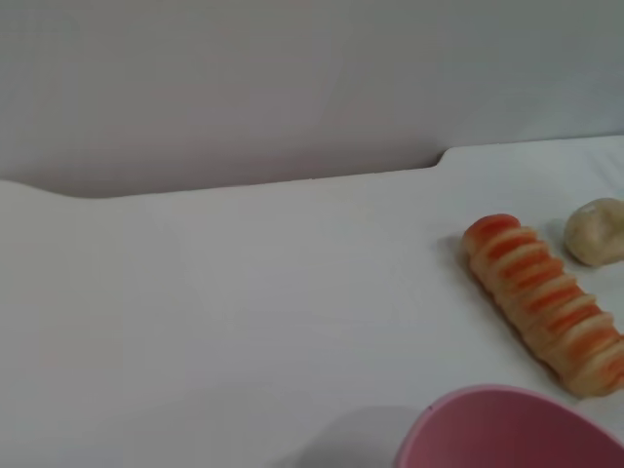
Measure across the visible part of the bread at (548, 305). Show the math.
Physical span ≈ 5.4 cm
Edge pixels: (518, 333), (576, 281)
Span in pixels = √((576 - 518)² + (333 - 281)²) = 78 px
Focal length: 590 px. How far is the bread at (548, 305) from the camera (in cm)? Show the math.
Distance = focal length × physical span / span in pixels = 590 × 5.4 / 78 = 40.8 cm
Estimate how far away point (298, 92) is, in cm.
41.0
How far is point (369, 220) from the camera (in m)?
0.44
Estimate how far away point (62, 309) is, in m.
0.29
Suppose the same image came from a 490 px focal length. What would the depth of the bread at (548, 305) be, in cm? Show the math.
Distance = focal length × physical span / span in pixels = 490 × 5.4 / 78 = 33.9 cm
